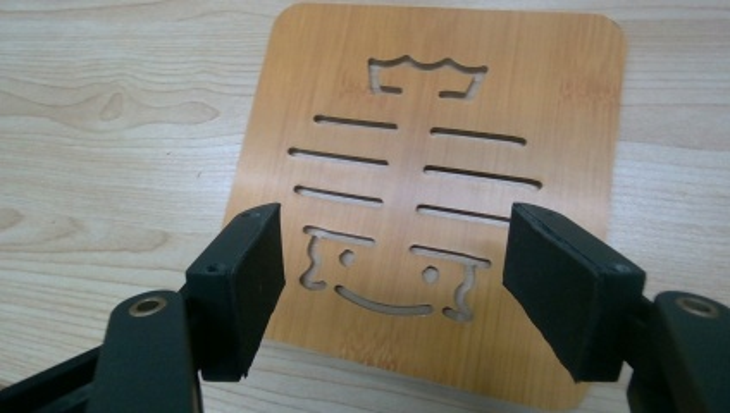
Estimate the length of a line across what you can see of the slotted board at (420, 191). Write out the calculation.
Actual span ≈ 14.2 cm
Edges: (238, 168), (607, 216)
Apparent span = √((607 − 238)² + (216 − 168)²) = 372 px
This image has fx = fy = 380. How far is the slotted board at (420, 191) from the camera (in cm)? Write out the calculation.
Depth = focal length × actual span / apparent span = 380 × 14.2 / 372 = 14.5 cm
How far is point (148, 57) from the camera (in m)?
0.181
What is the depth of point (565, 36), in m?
0.139
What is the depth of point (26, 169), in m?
0.185
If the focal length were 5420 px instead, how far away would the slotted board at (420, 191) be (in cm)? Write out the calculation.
Depth = focal length × actual span / apparent span = 5420 × 14.2 / 372 = 206.9 cm
